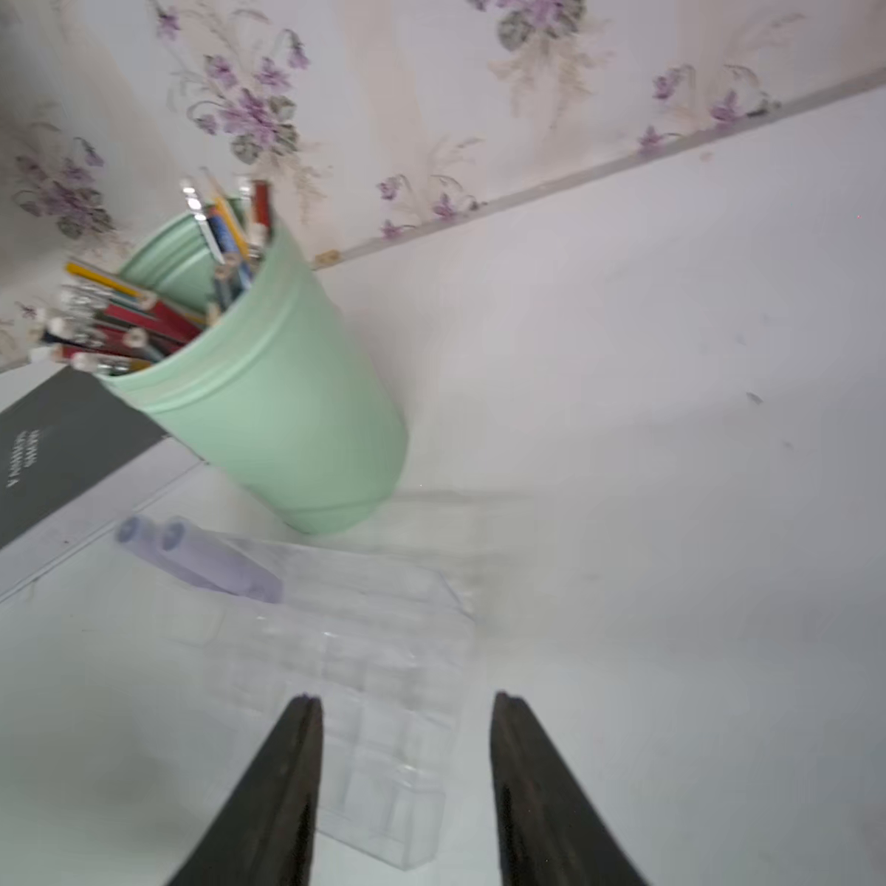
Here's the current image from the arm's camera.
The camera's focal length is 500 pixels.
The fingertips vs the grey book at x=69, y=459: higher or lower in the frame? The fingertips are lower in the frame.
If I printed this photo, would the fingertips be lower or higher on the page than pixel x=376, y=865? The fingertips are higher in the photo.
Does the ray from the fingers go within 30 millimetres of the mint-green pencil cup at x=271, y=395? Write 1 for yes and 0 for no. 0
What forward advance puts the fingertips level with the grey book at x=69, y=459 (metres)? 0.272 metres.
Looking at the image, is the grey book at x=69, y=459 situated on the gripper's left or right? The answer is left.
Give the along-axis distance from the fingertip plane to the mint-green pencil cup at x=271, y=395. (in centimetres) 14.4 centimetres.
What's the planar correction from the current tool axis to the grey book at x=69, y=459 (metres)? It's 0.256 metres left and 0.096 metres down in the gripper's frame.
